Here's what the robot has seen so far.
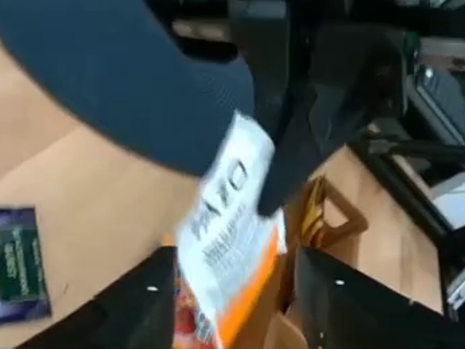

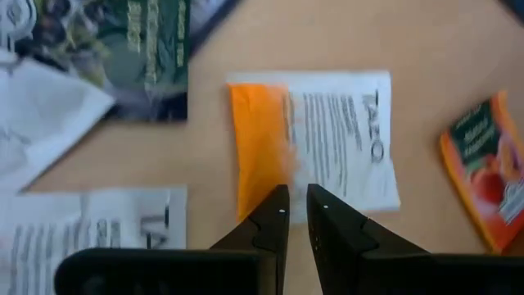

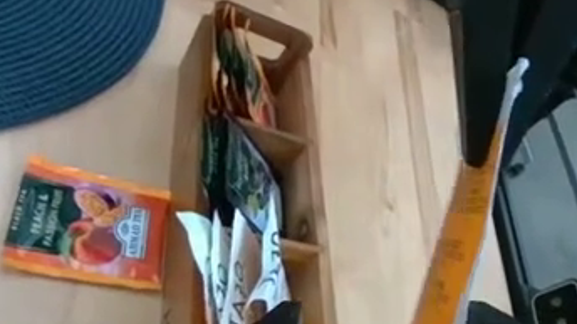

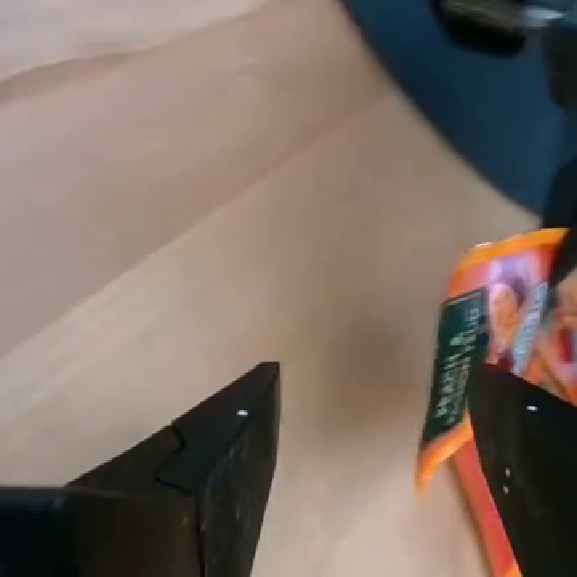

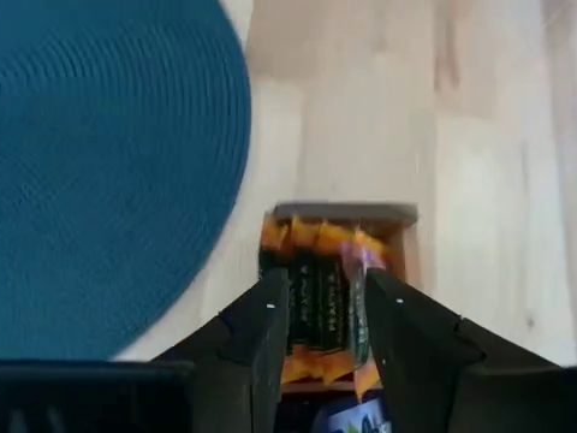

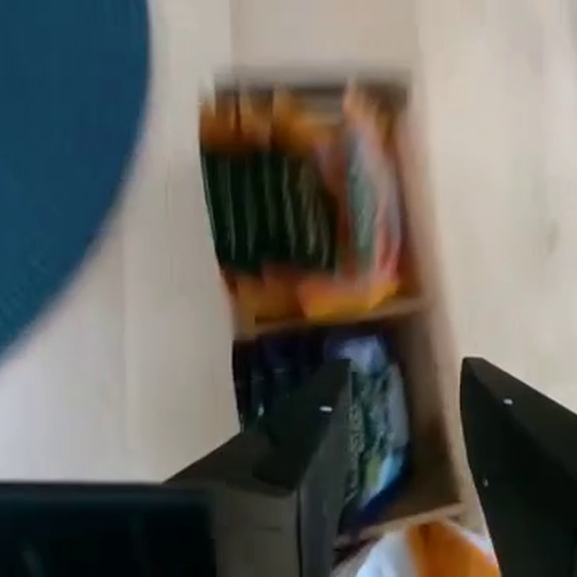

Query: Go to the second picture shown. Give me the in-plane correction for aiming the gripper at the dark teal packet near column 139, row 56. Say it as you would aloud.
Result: Left six centimetres, up five centimetres.
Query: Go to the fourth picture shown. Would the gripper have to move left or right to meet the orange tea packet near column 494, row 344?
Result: Right.
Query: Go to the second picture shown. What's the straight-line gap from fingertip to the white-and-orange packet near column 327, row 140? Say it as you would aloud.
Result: Three centimetres.
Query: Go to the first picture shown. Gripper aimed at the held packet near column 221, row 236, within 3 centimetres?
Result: Yes.
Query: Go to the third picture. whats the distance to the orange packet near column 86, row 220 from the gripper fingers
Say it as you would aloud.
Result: Twenty-three centimetres.
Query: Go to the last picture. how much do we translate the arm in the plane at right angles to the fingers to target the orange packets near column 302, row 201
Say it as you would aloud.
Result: Left three centimetres, up three centimetres.
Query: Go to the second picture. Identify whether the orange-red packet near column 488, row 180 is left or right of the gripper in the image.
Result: Right.
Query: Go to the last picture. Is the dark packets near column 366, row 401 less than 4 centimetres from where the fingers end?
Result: No.
